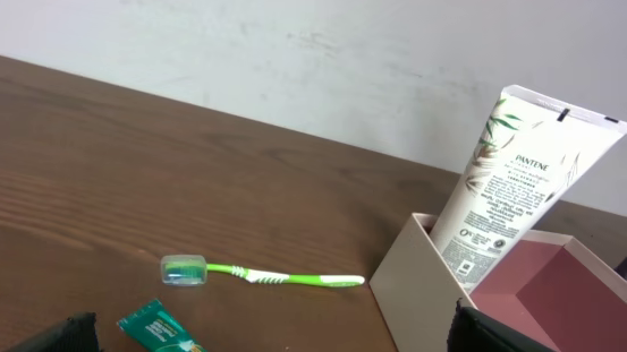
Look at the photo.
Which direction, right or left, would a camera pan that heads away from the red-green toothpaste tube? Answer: right
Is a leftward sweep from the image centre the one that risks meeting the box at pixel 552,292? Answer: no
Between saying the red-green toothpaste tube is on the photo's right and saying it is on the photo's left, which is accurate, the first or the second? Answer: the second
